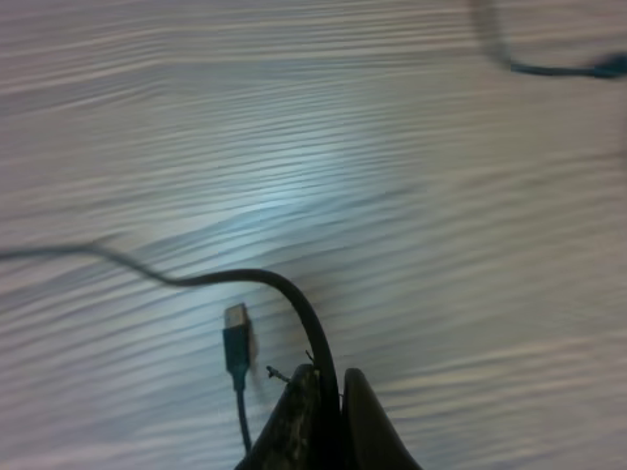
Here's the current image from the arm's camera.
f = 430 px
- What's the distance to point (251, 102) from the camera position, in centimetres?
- roughly 27.2 cm
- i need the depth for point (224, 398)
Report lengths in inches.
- roughly 10.4 in
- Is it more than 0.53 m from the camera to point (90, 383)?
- no
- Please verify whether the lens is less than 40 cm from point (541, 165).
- yes
